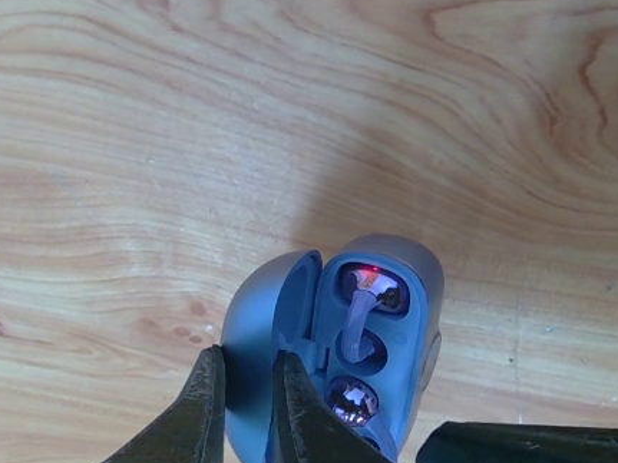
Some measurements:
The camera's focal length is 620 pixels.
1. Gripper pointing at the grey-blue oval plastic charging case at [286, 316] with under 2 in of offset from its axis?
Yes.
